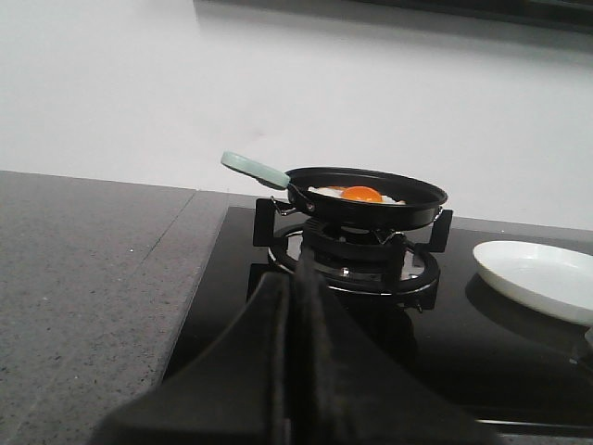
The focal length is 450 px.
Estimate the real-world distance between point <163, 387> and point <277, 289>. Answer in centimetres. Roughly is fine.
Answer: 5 centimetres
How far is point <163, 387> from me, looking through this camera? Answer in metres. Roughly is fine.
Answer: 0.06 metres
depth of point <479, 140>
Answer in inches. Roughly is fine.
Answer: 29 inches
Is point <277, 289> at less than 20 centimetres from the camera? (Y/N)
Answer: Y
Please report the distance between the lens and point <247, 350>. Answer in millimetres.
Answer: 79 millimetres
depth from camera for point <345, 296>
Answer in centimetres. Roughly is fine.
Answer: 40 centimetres
